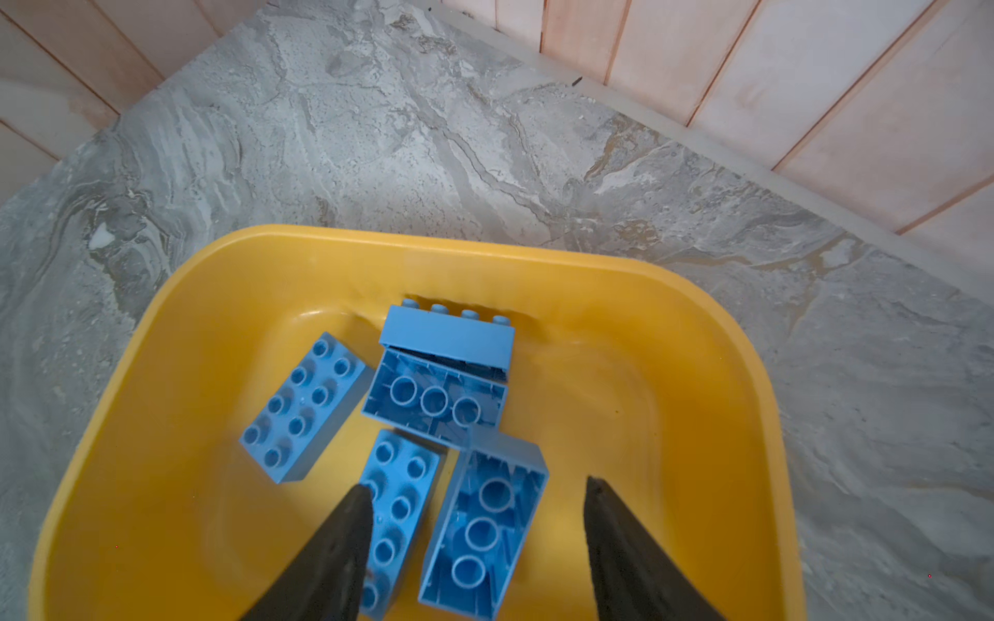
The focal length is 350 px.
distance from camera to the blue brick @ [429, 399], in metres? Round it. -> About 0.17 metres
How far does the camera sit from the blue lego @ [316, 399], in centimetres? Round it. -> About 17 centimetres
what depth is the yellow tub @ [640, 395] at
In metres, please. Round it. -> About 0.17 metres
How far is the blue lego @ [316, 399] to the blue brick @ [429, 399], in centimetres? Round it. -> About 6 centimetres
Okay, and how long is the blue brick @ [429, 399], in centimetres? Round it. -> About 6 centimetres
